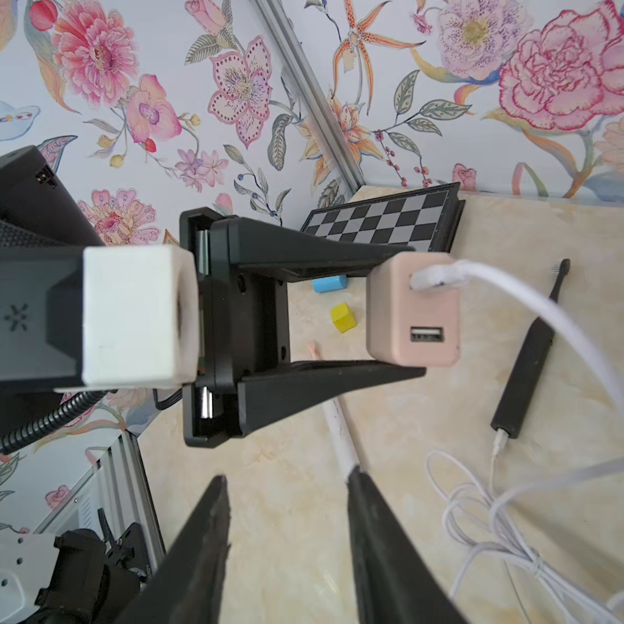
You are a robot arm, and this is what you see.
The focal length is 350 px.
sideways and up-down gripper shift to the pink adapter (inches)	1.8 right / 0.8 up
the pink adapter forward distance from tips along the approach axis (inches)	2.2
